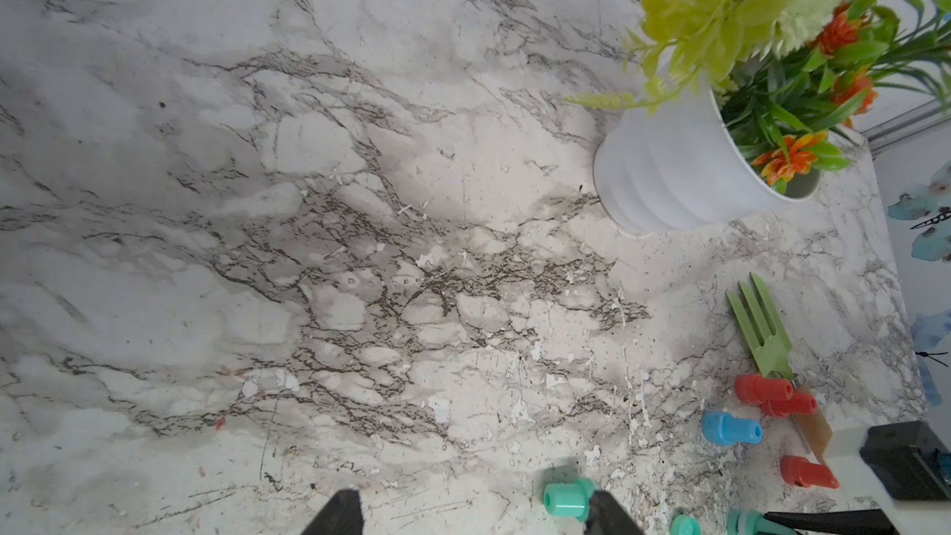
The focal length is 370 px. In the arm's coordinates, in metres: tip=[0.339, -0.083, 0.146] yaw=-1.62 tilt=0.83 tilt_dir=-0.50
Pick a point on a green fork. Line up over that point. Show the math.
Green fork: pixel (760, 323)
Spot straight below the gripper: (368, 445)
Error right in the image ≈ 0.391 m
Error up in the image ≈ 0.095 m
Image right, in the arm's axes = (cos(yaw), sin(yaw)) = (cos(-1.62), sin(-1.62)) = (-0.049, -0.999)
Image up, in the arm's axes = (-sin(yaw), cos(yaw)) = (0.999, -0.049)
Move = error right * image right + error up * image up = 0.391 * (-0.049, -0.999) + 0.095 * (0.999, -0.049) = (0.076, -0.395) m
Goal = tip + move = (0.339, -0.083) + (0.076, -0.395) = (0.415, -0.478) m
Length of the move = sqrt(0.076^2 + (-0.395)^2) = 0.402 m
Lined up before the move (within 0.02 m)? 0.402 >= 0.02, so no
